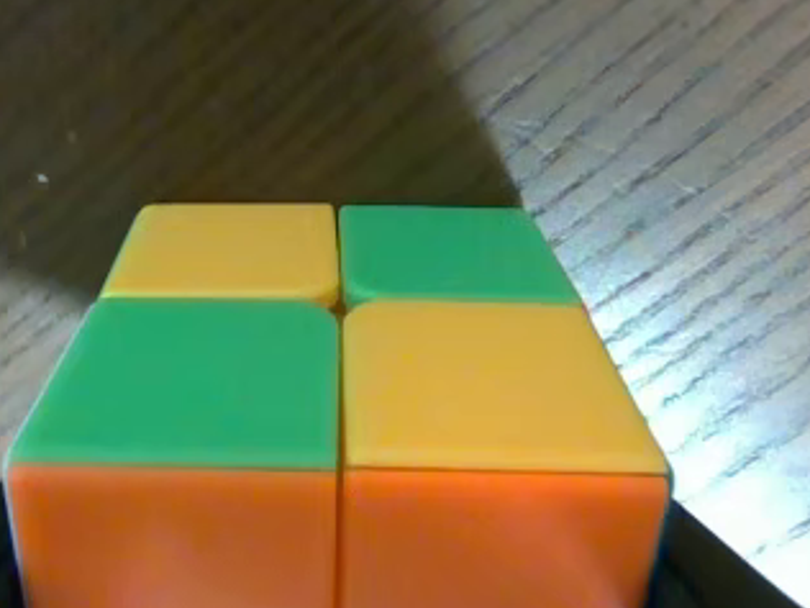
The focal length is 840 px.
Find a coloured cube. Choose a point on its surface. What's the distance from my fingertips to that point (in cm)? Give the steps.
Where the fingertips would meet: at (326, 502), depth ≈ 9.5 cm
Coloured cube: at (208, 250), depth ≈ 9.3 cm
Forward = object depth - fingertip depth = 9.3 - 9.5 = -0.2 cm
Right of the fingertips ≈ -1.3 cm
Down from the fingertips ≈ -2.9 cm
Straight-line distance = sqrt(forward^2 + right^2 + down^2) = sqrt((-0.2)^2 + (-1.3)^2 + (-2.9)^2) = 3.2 cm
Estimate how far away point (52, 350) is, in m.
0.114
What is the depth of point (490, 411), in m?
0.067
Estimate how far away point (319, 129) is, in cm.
10.3
